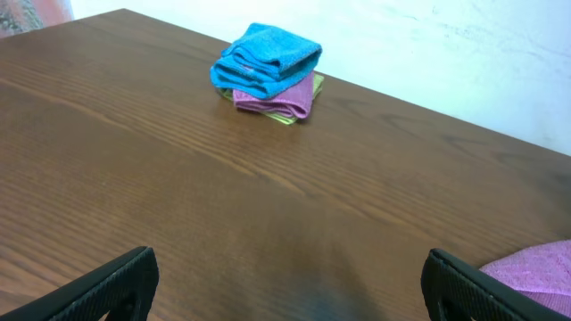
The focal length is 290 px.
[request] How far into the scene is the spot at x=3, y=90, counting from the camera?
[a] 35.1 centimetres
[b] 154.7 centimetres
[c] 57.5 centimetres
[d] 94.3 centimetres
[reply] [a]
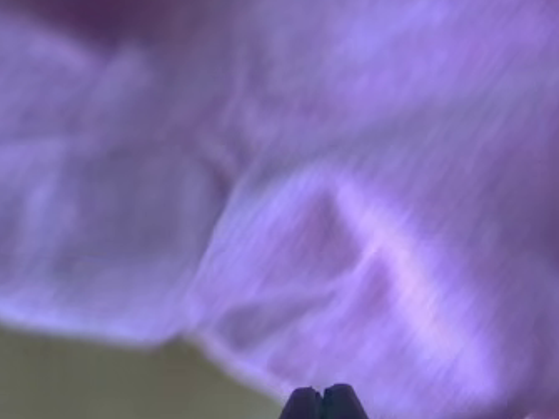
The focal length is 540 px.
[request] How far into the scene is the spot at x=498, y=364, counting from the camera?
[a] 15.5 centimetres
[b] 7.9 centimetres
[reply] [a]
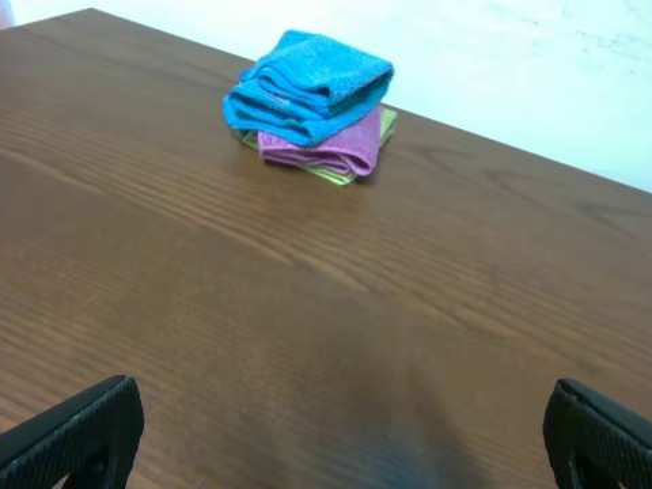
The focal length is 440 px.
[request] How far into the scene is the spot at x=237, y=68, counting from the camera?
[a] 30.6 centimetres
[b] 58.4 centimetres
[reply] [b]
